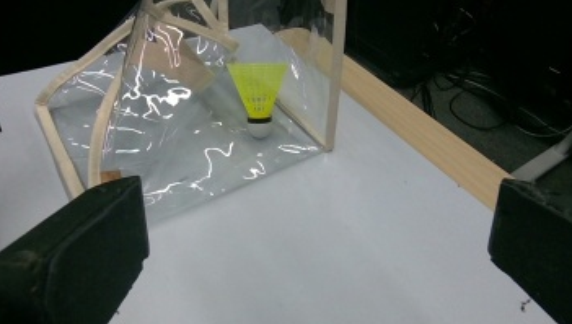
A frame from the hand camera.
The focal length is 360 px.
- Estimate the camera's range to the bag at (x=180, y=135).
- It's 38.5 cm away.
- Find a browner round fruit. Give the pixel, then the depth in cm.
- This image doesn't seem to have a browner round fruit in it.
